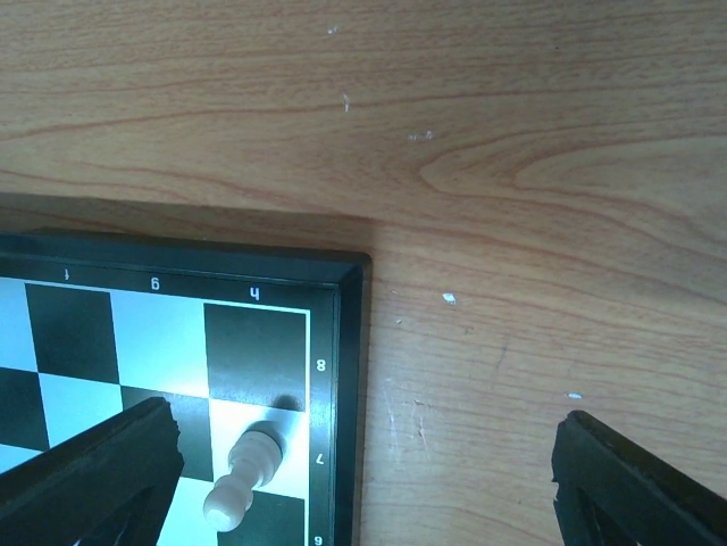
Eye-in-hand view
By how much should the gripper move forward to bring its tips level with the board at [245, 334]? about 38 mm
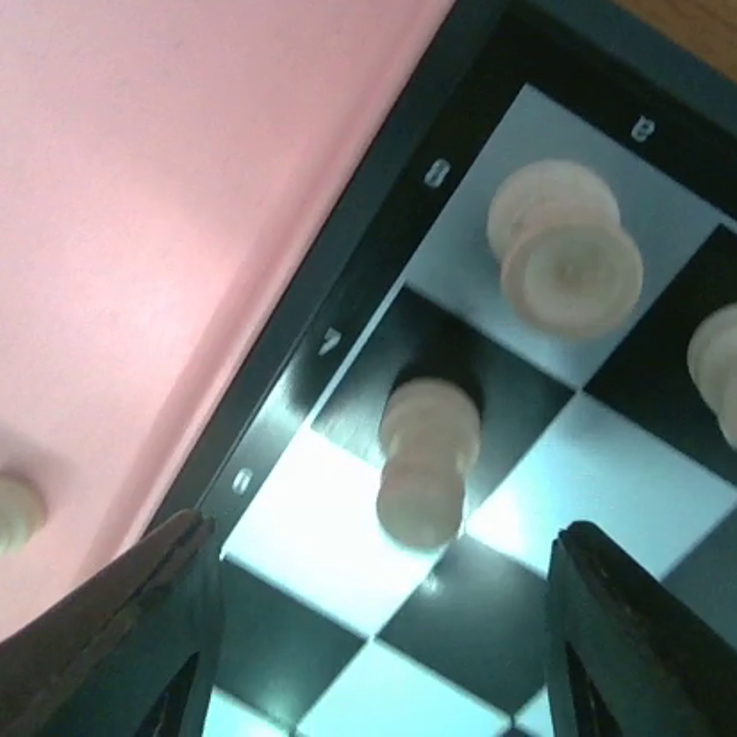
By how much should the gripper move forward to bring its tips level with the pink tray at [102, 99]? about 49 mm
